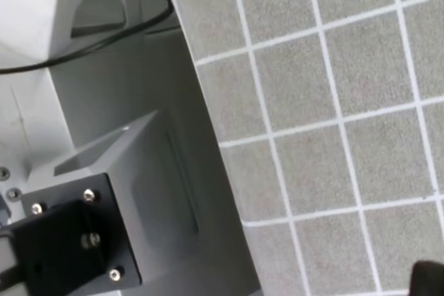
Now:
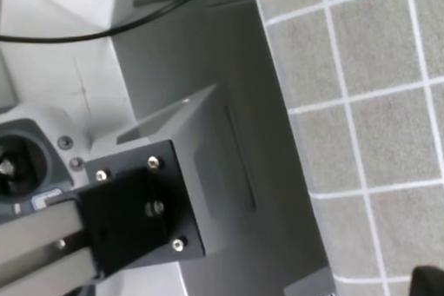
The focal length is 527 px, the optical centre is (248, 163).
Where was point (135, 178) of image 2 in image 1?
[70, 211]
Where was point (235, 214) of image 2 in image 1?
[176, 239]
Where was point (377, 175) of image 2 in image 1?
[301, 204]
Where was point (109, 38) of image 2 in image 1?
[47, 69]
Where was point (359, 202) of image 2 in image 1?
[285, 229]
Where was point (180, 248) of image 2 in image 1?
[117, 278]
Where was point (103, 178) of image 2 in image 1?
[39, 211]
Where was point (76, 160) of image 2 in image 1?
[13, 191]
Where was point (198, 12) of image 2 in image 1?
[137, 42]
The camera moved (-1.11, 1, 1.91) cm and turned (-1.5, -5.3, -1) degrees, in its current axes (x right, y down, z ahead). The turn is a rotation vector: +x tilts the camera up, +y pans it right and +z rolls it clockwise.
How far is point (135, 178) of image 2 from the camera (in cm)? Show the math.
In image 1: (70, 211)
Lens distortion: small
With the camera's turn undone = (70, 211) rotated by (1.5, 5.3, 1) degrees = (122, 193)
Parallax in y = 193 - 178 = 15 px
Pixels from centre = 193 - 163 = 30 px
Depth = (focal length * move down - pixels from centre * move ahead) / parallax = (527 * 1 - 30 * 1.91) / 15 = (527 - 57.3) / 15 = 469.7 / 15 = 31.3 cm
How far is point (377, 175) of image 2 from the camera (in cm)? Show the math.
In image 1: (301, 204)
Lens distortion: small
With the camera's turn undone = (301, 204) rotated by (1.5, 5.3, 1) degrees = (350, 192)
Parallax in x = 350 - 377 = -27 px
Pixels from centre = 350 - 248 = 102 px
Depth = (focal length * move right - pixels from centre * move ahead) / parallax = (527 * (-1.11) - 102 * 1.91) / (-27) = (-584.97 - 194.82) / (-27) = -779.79 / (-27) = 28.9 cm
